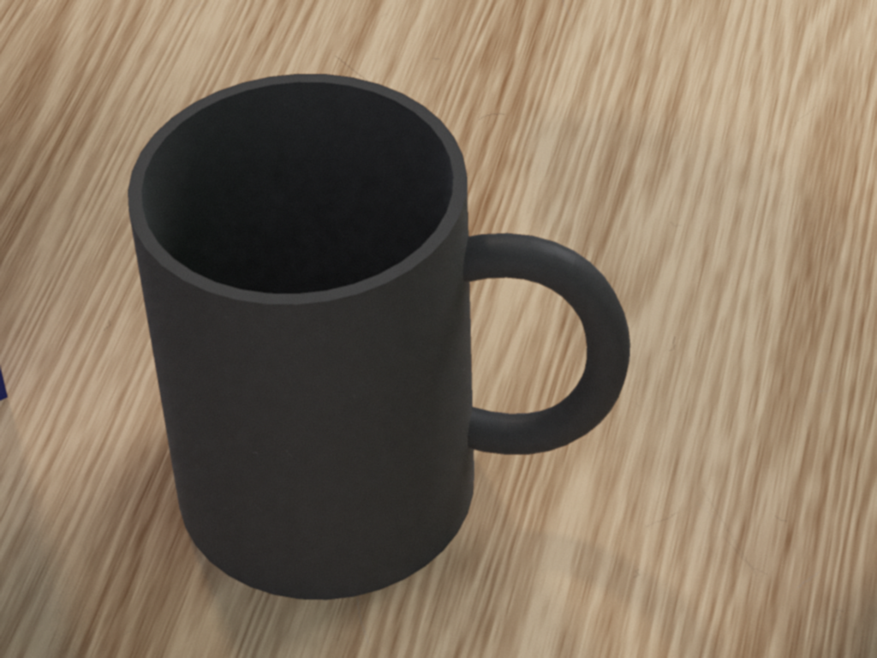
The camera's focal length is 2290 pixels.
Prompt: How distant is the mug near (346, 378) from the spot at pixel (50, 235) in inches?
Response: About 6.7 inches.

Prompt: How distant is the spot at pixel (252, 158) from the spot at pixel (280, 152) in inches?
Response: About 0.3 inches.

Prompt: How distant is the spot at pixel (311, 283) from the spot at pixel (119, 303) in inches?
Response: About 2.8 inches.

Prompt: How distant is the spot at pixel (539, 252) from the spot at pixel (437, 254) in inches?
Response: About 1.1 inches.

Prompt: The spot at pixel (50, 235) vs the mug near (346, 378), which is nearer the lens?
Response: Looks like the mug near (346, 378).

